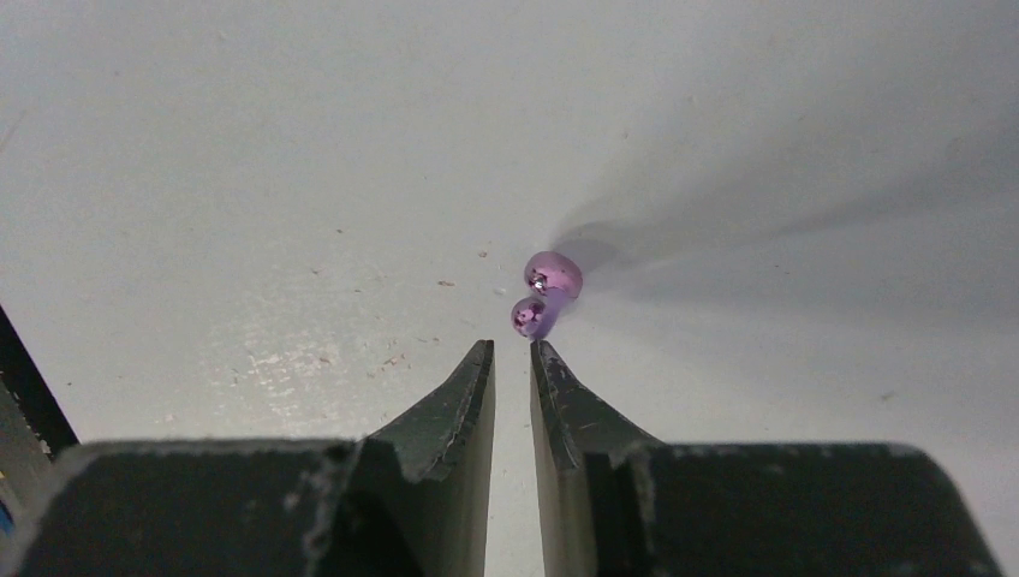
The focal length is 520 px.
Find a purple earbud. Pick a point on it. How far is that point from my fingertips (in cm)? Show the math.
Where the fingertips would meet: pixel (512, 350), depth ≈ 14.9 cm
Purple earbud: pixel (553, 277), depth ≈ 16.2 cm
Forward = object depth − fingertip depth = 16.2 − 14.9 = 1.3 cm
Right of the fingertips ≈ 1.3 cm
Down from the fingertips ≈ -2.1 cm
Distance = √(forward² + right² + down²) = √(1.3² + 1.3² + (-2.1)²) = 2.8 cm
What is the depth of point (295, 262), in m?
0.19
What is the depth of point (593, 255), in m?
0.16
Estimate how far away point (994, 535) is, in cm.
15.8
